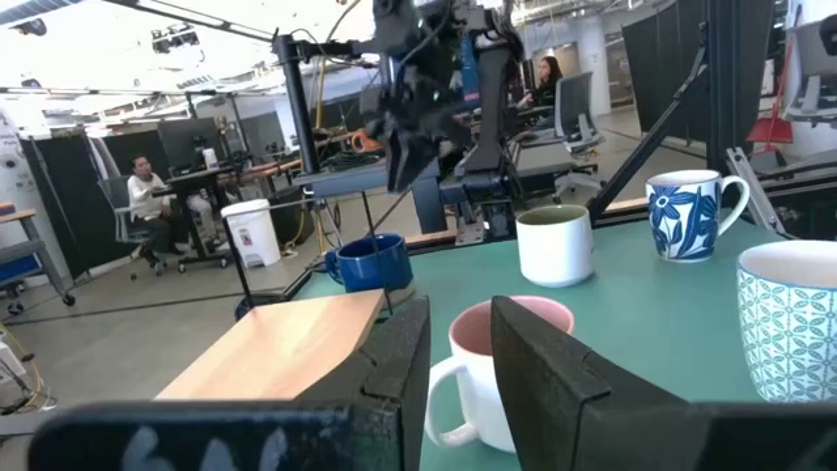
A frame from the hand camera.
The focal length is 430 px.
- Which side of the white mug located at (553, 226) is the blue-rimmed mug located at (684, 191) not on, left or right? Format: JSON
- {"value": "left"}
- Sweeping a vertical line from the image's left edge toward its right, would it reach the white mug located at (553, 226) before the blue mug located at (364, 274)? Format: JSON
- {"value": "no"}
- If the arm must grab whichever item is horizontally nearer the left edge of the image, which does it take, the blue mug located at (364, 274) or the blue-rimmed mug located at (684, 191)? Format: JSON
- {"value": "the blue mug"}
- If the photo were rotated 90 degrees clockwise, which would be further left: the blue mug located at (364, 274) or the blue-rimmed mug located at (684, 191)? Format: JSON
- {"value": "the blue mug"}
